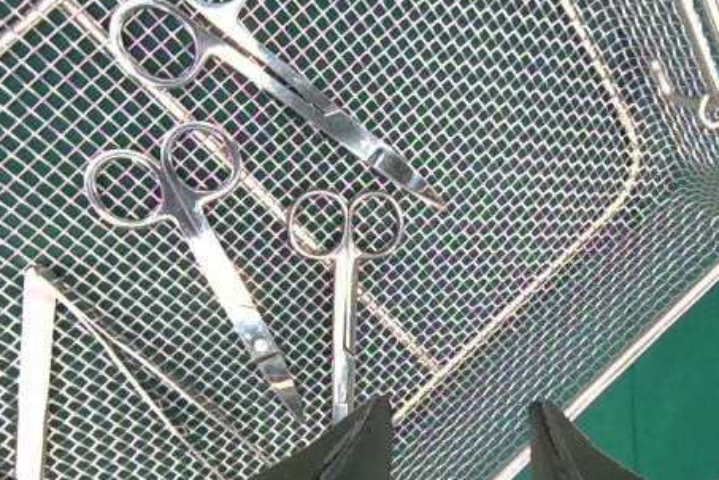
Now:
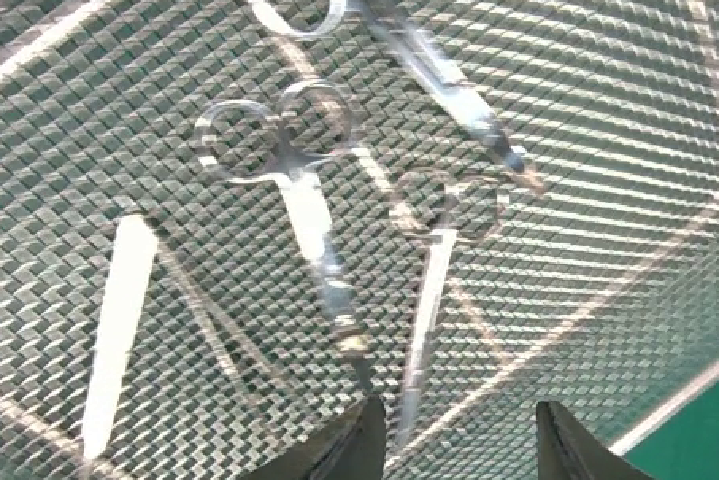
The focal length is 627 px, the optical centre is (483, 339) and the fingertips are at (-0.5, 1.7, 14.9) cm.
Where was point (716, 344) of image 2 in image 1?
[636, 326]
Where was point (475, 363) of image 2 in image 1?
[406, 372]
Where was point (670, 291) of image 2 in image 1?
[591, 281]
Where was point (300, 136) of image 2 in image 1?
[190, 175]
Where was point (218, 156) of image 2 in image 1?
[109, 205]
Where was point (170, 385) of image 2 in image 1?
[96, 427]
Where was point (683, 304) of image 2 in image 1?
[604, 292]
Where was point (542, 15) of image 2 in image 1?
[414, 33]
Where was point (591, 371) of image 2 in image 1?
[523, 367]
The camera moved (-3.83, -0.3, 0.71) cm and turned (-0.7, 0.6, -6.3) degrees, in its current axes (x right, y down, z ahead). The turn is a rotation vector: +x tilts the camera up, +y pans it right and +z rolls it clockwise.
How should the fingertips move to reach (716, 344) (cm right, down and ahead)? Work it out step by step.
Same point in image 1: (636, 326)
Lens distortion: small
Corrected for the turn = (636, 326) rotated by (0.7, -0.6, 6.3) degrees = (630, 335)
Shift in x = 630 - 716 = -86 px
Pixels from centre = 630 - 483 = 147 px
Depth = (focal length × move right - pixels from centre × move ahead) / shift = (627 × (-3.83) - 147 × 0.71) / (-86) = (-2401.41 - 104.37) / (-86) = -2505.78 / (-86) = 29.1 cm
Right of the camera = (x - centre x) × depth / focal length = (716 - 483) × 29.1 / 627 = 10.8 cm
Down from the camera = (y - centre y) × depth / focal length = (344 - 339) × 29.1 / 627 = 0.2 cm
Offset = (right, down, depth) - fingertips = (10.8, 0.2, 29.1) - (-0.5, 1.7, 14.9) = (11.3, -1.5, 14.2) cm
Between the fingers? no
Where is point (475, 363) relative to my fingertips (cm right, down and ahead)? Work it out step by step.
Same point in image 1: (406, 372)
Lens distortion: small
Corrected for the turn = (406, 372) rotated by (0.7, -0.6, 6.3) degrees = (397, 355)
Shift in x = 397 - 475 = -78 px
Pixels from centre = 397 - 483 = -86 px
Depth = (focal length × move right - pixels from centre × move ahead) / shift = (627 × (-3.83) - (-86) × 0.71) / (-78) = (-2401.41 - (-61.06)) / (-78) = -2340.35 / (-78) = 30.0 cm
Right of the camera = (x - centre x) × depth / focal length = (475 - 483) × 30.0 / 627 = -0.4 cm
Down from the camera = (y - centre y) × depth / focal length = (363 - 339) × 30.0 / 627 = 1.1 cm
Offset = (right, down, depth) - fingertips = (-0.4, 1.1, 30.0) - (-0.5, 1.7, 14.9) = (0.1, -0.6, 15.1) cm
Between the fingers? no
